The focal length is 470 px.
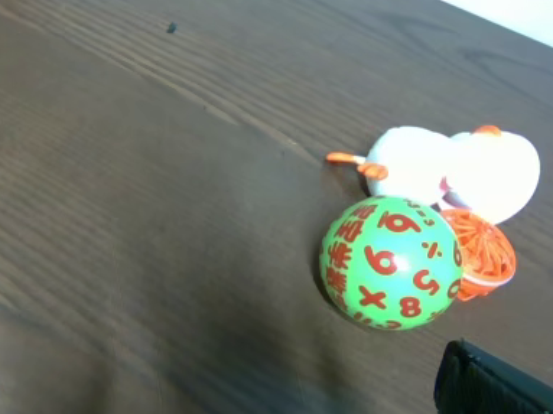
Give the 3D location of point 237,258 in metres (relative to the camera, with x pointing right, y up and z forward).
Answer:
(-0.022, -0.028, 0.258)

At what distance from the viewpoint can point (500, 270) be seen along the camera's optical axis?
0.931 feet

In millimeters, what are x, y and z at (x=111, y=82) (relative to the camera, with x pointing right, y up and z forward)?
(-114, 86, 311)

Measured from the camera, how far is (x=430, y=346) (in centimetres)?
26.5

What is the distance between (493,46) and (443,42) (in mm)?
65

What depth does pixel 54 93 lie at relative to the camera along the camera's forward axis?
0.945ft

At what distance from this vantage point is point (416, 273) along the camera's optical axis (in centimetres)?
21.4

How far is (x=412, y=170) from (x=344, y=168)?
5.5 cm

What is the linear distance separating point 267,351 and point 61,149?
0.539 ft

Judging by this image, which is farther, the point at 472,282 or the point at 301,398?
the point at 472,282

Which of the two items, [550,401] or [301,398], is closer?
[550,401]

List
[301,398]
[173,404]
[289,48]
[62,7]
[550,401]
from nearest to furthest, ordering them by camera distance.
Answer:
[550,401] < [173,404] < [301,398] < [62,7] < [289,48]

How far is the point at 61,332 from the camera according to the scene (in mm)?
202

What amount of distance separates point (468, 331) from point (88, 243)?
21.4 centimetres

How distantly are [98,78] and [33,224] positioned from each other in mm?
128

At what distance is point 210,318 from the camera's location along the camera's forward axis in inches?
9.11

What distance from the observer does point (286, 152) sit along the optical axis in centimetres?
32.3

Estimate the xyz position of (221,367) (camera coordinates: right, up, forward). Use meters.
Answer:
(-0.026, -0.075, 0.218)

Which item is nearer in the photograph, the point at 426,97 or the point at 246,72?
the point at 246,72

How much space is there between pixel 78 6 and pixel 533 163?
0.342 meters

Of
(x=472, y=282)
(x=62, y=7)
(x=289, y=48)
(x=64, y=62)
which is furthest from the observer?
(x=289, y=48)

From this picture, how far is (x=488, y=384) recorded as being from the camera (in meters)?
0.082

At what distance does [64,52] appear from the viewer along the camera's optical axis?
0.315 metres
